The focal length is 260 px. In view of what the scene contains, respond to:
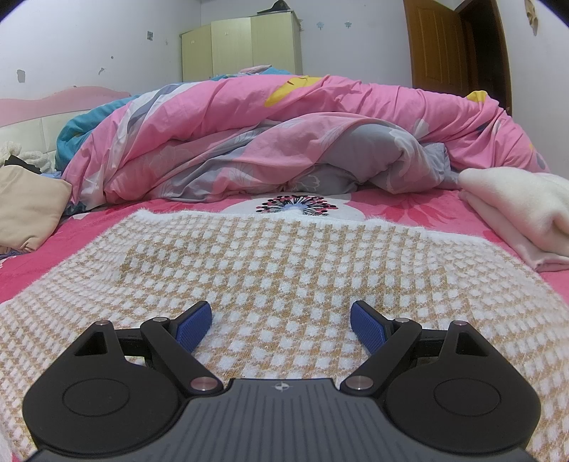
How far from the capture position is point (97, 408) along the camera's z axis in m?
0.038

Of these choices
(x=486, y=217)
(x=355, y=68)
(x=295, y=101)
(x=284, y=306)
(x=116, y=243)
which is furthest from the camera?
(x=355, y=68)

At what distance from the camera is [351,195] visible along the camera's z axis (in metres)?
0.486

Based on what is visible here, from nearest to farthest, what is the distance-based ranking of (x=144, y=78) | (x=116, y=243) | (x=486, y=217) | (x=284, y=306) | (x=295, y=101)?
(x=284, y=306), (x=116, y=243), (x=486, y=217), (x=295, y=101), (x=144, y=78)

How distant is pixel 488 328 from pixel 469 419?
108 millimetres

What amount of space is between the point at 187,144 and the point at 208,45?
2.017 m

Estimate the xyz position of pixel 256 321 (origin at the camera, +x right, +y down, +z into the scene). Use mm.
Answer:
(-15, 45, 149)

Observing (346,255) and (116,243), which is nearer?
(346,255)

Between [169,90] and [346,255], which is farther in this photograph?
[169,90]

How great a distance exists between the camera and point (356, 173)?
18.67 inches

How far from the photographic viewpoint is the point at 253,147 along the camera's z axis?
1.604 feet

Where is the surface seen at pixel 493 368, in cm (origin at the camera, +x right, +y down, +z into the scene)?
(5.7, 3.4, 4.9)

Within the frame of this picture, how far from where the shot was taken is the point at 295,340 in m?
0.137

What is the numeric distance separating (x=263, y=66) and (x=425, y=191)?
0.866 meters

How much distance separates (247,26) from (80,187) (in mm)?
2085

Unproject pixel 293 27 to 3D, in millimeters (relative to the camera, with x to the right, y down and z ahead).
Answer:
(96, -1825, 1687)

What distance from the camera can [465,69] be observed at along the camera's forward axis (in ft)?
5.435

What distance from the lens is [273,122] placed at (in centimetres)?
51.2

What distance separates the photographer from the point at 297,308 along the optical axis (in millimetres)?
155

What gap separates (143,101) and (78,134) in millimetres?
356

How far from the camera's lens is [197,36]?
68.66 inches

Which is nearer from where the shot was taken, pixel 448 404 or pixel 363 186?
pixel 448 404

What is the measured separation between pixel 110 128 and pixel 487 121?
0.907 m
